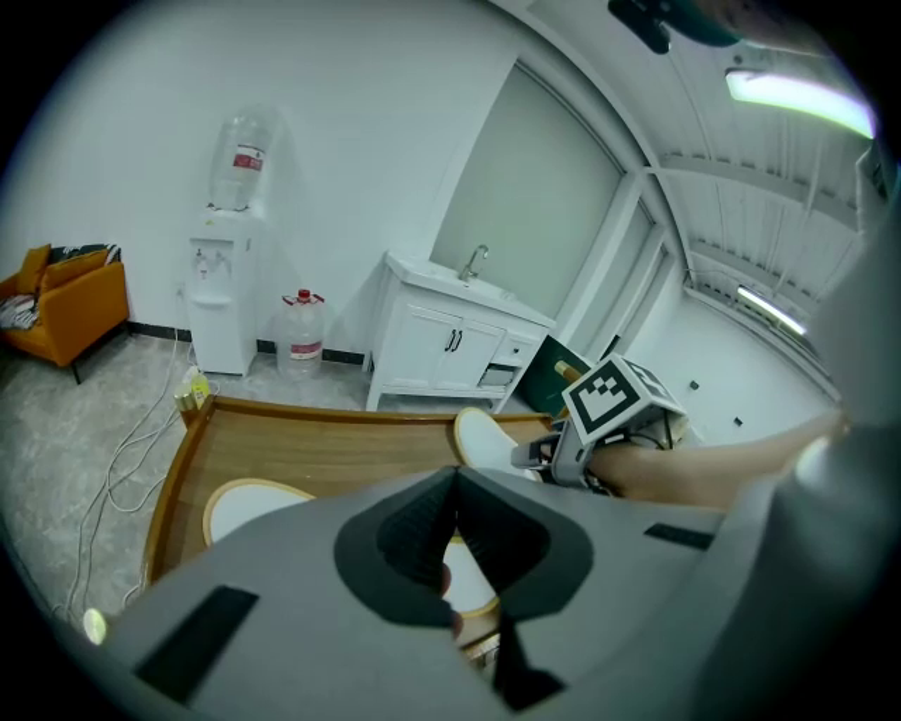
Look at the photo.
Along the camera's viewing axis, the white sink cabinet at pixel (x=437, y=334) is 1010 mm out.
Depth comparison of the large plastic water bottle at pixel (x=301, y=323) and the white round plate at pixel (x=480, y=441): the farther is the large plastic water bottle.
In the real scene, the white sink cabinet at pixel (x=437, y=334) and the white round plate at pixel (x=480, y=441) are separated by 738 mm, point to point.
